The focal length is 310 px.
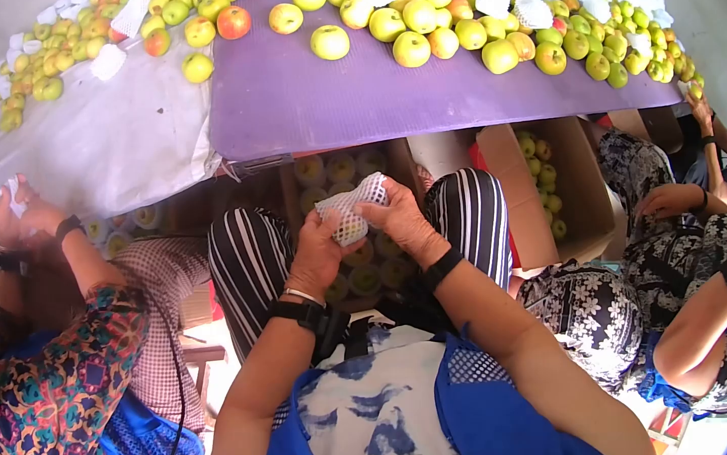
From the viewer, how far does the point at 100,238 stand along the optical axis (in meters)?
0.55

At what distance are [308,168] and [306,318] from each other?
0.49 meters

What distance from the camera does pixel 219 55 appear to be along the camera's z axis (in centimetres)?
47.2

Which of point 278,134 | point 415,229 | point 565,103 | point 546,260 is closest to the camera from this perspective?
point 415,229

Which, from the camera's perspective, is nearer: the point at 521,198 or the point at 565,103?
the point at 565,103

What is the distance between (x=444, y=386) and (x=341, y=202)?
0.28 meters

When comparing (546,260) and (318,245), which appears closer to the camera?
(318,245)

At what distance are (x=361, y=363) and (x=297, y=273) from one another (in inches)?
5.72

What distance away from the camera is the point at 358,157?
2.759 feet

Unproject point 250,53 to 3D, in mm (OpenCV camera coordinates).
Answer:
(-200, -318, 477)

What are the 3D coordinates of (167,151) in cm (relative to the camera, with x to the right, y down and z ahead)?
(-33.0, -12.5, 44.0)

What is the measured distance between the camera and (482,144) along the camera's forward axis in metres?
0.78

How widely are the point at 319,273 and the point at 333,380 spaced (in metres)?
0.15

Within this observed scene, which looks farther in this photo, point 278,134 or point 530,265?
point 530,265

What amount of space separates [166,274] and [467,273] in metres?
0.44

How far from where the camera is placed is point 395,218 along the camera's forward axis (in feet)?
1.32

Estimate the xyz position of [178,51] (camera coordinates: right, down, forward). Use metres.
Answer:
(-0.371, -0.357, 0.477)

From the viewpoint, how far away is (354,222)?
0.43 metres

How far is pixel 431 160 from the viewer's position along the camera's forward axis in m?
0.92

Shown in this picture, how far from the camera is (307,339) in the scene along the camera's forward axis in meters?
0.37

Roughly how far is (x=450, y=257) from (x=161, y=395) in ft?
1.65

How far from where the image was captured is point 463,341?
31.3 centimetres

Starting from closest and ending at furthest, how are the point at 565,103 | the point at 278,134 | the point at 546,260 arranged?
the point at 278,134 < the point at 565,103 < the point at 546,260
